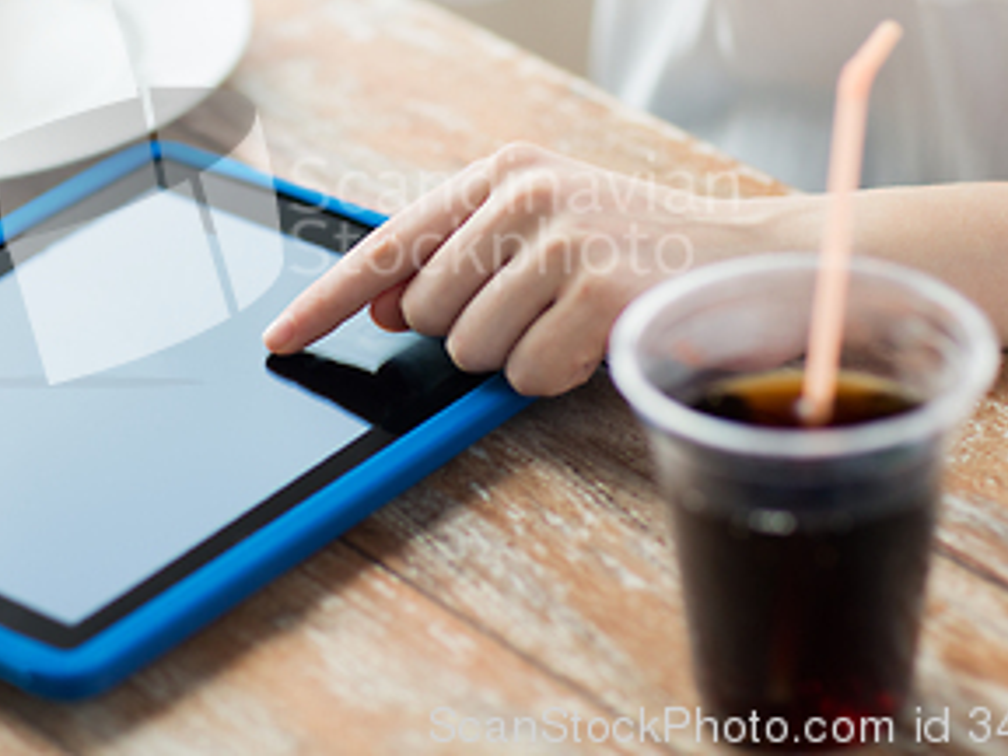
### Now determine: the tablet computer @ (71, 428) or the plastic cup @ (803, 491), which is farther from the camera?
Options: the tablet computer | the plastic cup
the tablet computer

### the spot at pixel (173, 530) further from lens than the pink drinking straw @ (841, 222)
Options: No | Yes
Yes

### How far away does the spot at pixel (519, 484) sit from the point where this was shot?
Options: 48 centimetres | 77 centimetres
77 centimetres

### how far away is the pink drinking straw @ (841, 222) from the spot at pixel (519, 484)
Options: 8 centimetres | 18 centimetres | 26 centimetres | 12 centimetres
18 centimetres

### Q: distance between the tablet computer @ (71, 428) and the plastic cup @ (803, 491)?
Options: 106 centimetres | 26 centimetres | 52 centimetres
26 centimetres

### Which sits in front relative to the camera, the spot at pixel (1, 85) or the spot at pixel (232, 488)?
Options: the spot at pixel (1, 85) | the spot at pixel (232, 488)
the spot at pixel (232, 488)

